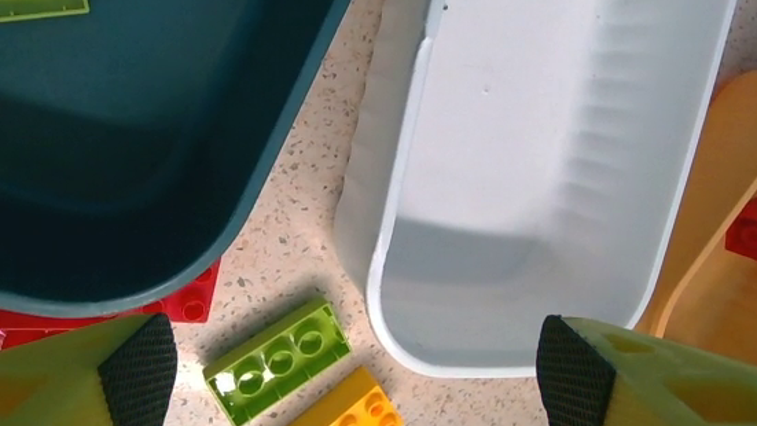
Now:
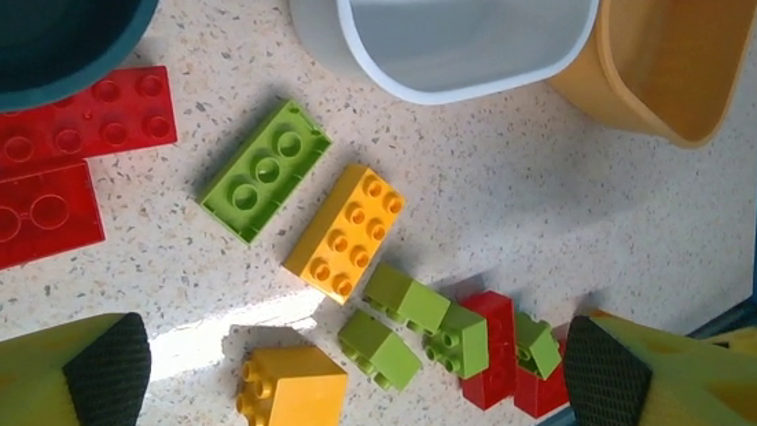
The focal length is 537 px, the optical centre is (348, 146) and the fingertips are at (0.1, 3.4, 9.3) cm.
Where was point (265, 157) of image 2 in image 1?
[284, 349]
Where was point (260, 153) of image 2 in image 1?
[281, 341]
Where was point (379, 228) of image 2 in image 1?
out of view
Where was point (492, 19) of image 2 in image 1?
[532, 266]
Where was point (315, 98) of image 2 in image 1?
[352, 297]
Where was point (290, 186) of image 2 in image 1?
[297, 381]
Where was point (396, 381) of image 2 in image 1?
out of view
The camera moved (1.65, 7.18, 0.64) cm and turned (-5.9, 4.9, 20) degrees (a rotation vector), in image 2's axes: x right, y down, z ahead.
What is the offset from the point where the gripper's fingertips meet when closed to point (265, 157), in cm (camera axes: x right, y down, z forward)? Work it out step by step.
In image 1: (284, 349)
Lens distortion: small
With the camera's turn undone = (284, 349) rotated by (5.9, -4.9, -20) degrees = (303, 307)
Disparity in y = 307 − 157 = 150 px
Pixels from centre = 307 − 146 = 161 px
Depth = (focal length × move down − pixels from centre × move ahead) ÷ disparity = (537 × 7.18 − 161 × 0.64) ÷ 150 = (3855.66 − 103.04) ÷ 150 = 3752.62 ÷ 150 = 25.0 cm
Right of the camera = (x − centre x) × depth ÷ focal length = (265 − 348) × 25.0 ÷ 537 = -3.9 cm
Down from the camera = (y − centre y) × depth ÷ focal length = (157 − 146) × 25.0 ÷ 537 = 0.5 cm
Offset = (right, down, depth) − fingertips = (-3.9, 0.5, 25.0) − (0.1, 3.4, 9.3) = (-4.0, -2.9, 15.7) cm
Between the fingers? no
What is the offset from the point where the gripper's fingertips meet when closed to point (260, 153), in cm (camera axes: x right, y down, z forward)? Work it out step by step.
In image 1: (281, 341)
Lens distortion: small
With the camera's turn undone = (281, 341) rotated by (5.9, -4.9, -20) degrees = (298, 301)
Disparity in y = 301 − 153 = 148 px
Pixels from centre = 301 − 146 = 155 px
Depth = (focal length × move down − pixels from centre × move ahead) ÷ disparity = (537 × 7.18 − 155 × 0.64) ÷ 148 = (3855.66 − 99.2) ÷ 148 = 3756.46 ÷ 148 = 25.4 cm
Right of the camera = (x − centre x) × depth ÷ focal length = (260 − 348) × 25.4 ÷ 537 = -4.2 cm
Down from the camera = (y − centre y) × depth ÷ focal length = (153 − 146) × 25.4 ÷ 537 = 0.3 cm
Offset = (right, down, depth) − fingertips = (-4.2, 0.3, 25.4) − (0.1, 3.4, 9.3) = (-4.3, -3.1, 16.1) cm
Between the fingers? no
